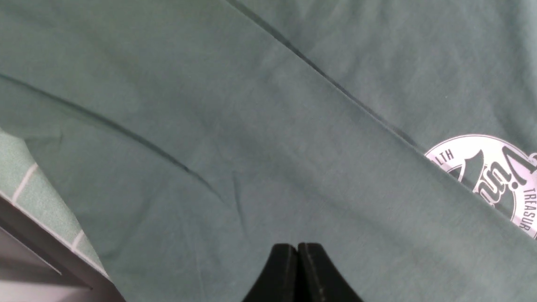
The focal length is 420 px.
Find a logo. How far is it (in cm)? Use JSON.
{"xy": [491, 166], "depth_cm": 25.6}
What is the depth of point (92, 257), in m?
0.268
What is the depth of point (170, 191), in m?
0.264
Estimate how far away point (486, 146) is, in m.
0.255
